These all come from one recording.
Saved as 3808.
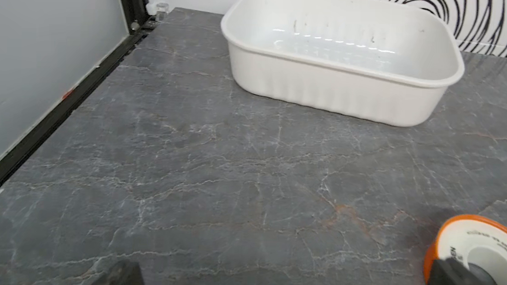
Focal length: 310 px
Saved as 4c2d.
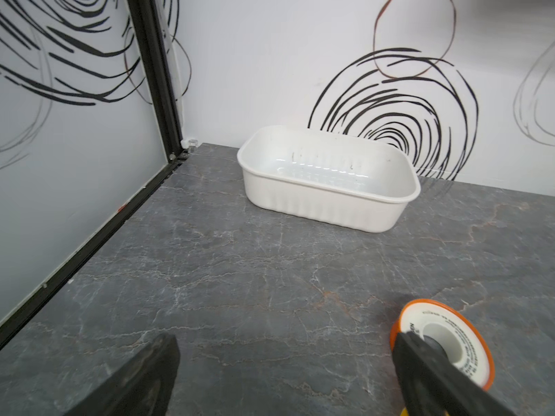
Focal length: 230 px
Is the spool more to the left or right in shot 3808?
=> right
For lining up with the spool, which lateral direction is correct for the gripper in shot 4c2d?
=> right
